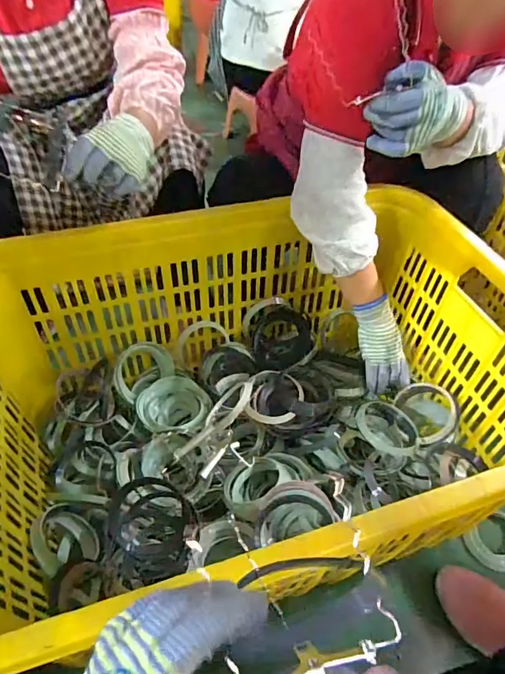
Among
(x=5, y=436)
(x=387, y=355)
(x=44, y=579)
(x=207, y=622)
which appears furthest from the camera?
(x=387, y=355)

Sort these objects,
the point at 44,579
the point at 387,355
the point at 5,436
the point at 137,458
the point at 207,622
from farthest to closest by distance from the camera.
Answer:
the point at 387,355 → the point at 137,458 → the point at 5,436 → the point at 44,579 → the point at 207,622

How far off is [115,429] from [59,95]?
0.640 metres

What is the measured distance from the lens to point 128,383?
919 millimetres

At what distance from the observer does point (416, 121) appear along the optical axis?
649mm

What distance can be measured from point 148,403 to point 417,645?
0.625 metres

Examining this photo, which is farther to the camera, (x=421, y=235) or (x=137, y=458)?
(x=421, y=235)

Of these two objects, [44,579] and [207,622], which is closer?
[207,622]

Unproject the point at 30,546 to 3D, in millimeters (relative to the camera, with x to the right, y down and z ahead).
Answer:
(-325, 309, 613)

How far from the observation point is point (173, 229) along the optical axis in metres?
0.789

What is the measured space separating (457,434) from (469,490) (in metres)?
0.426

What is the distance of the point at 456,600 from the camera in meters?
0.688

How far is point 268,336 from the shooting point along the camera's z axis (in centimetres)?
97.9

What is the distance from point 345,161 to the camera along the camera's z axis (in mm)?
761

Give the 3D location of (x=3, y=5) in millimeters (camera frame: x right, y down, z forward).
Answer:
(-401, -518, 808)

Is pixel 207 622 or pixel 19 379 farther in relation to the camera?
pixel 19 379

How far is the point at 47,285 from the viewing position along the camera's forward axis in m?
0.752

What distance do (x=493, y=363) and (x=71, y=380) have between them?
0.763 meters

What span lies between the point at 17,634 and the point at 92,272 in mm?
569

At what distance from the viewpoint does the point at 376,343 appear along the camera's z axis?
0.856 m

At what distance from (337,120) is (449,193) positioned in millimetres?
252

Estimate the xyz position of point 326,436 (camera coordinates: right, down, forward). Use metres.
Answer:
(0.134, 0.187, 0.794)

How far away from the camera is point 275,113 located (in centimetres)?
99.1
